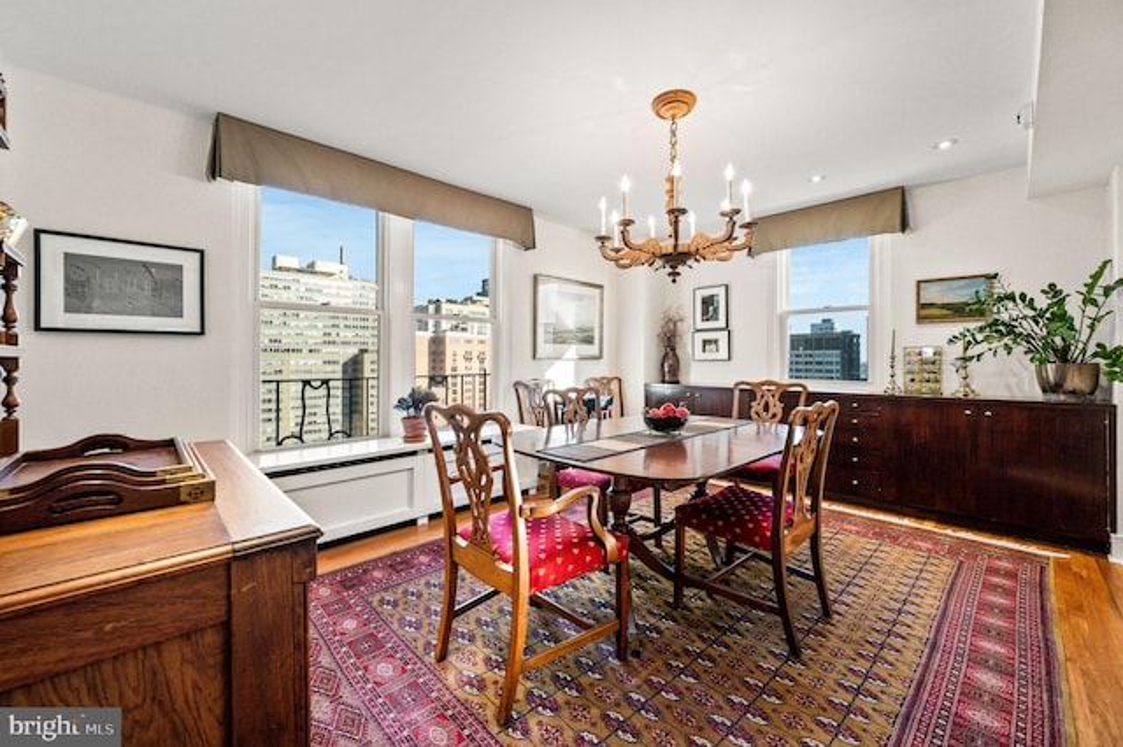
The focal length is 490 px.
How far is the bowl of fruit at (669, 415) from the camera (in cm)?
268.9
